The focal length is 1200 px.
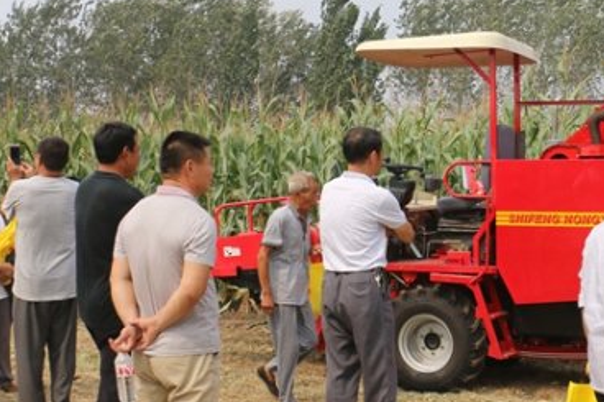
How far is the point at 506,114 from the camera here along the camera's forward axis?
12.1 m

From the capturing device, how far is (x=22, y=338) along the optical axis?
6.88 metres

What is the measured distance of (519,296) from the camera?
26.8 ft

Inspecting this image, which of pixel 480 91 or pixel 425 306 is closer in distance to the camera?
pixel 425 306

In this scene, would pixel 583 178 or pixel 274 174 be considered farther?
pixel 274 174

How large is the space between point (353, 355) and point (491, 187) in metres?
2.61

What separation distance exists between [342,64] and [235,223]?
22.1 meters

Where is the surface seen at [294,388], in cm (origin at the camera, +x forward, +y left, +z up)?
(879, 6, -138)

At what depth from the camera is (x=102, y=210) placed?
574cm

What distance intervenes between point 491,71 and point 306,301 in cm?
216

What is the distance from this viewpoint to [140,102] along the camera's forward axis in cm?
1540

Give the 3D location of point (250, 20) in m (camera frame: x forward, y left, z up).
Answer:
(42.53, 1.79, 6.32)

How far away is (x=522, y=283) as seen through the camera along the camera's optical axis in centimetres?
817

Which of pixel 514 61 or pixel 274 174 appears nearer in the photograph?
pixel 514 61

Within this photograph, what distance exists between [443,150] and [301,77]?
86.1 ft

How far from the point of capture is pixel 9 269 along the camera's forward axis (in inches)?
321

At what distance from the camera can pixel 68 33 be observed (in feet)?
177

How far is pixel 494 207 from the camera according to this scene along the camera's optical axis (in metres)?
8.25

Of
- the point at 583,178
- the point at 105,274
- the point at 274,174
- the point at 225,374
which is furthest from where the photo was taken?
the point at 274,174

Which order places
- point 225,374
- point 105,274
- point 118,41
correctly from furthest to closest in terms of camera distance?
1. point 118,41
2. point 225,374
3. point 105,274

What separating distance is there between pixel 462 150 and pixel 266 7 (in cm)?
3303

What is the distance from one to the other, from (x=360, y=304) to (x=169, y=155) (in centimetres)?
161

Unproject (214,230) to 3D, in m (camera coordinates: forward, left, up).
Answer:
(4.65, 0.34, -0.12)
